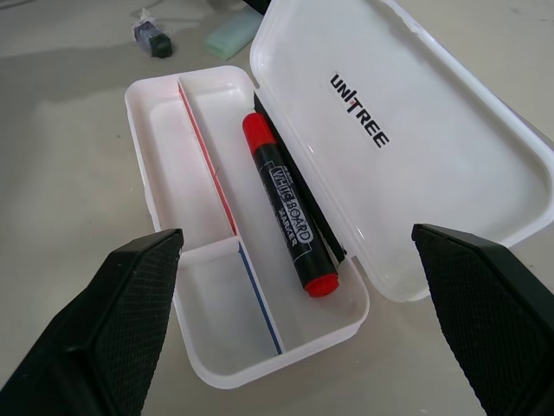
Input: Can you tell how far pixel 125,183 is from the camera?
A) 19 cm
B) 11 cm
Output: A
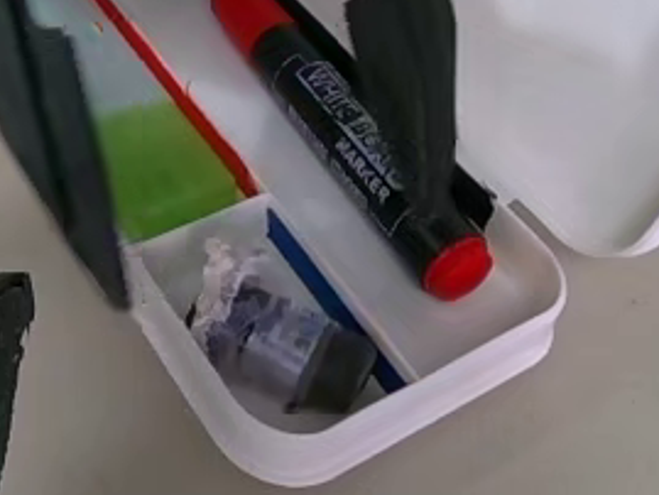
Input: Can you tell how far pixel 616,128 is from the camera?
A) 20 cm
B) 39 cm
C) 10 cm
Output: A
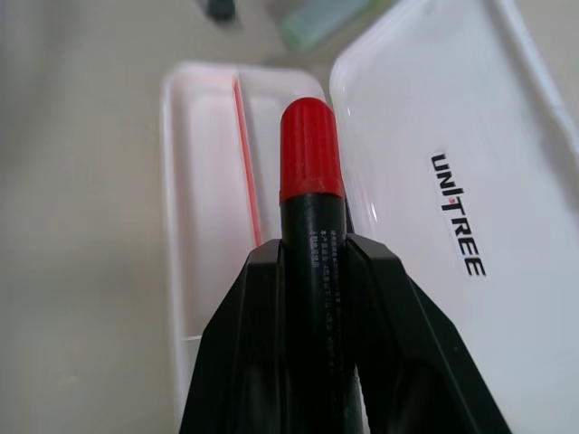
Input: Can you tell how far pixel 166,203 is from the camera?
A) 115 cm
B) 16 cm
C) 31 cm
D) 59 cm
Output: B
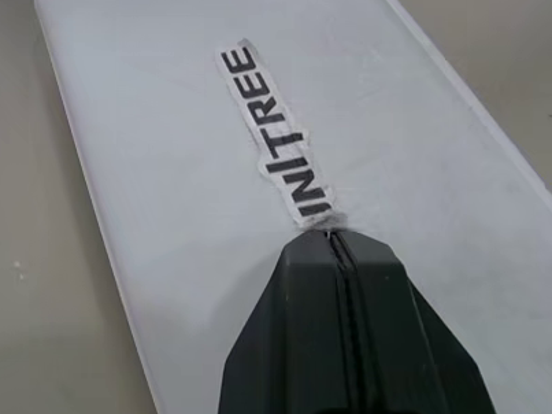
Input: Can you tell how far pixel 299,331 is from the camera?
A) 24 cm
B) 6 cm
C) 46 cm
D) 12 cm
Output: B
